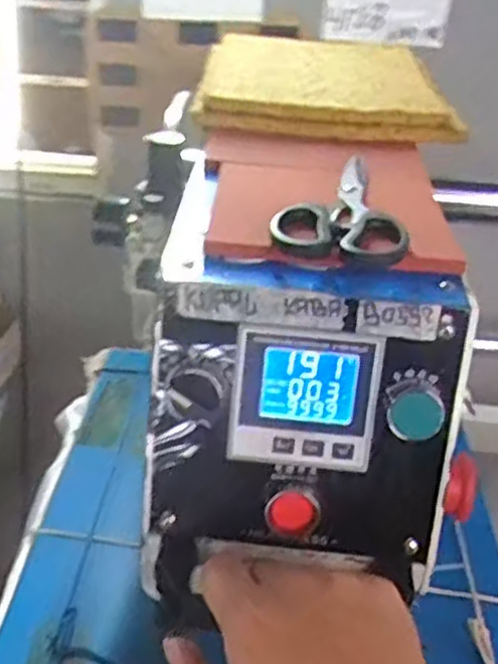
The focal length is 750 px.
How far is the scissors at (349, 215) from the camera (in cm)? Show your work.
Edges: (271, 240), (366, 168)
True size parallel to the image plane ≈ 6.9 cm
Size in pixels = √((366 - 271)² + (240 - 168)²) = 119 px
Depth = focal length × true size / size in pixels = 750 × 6.9 / 119 = 43.5 cm
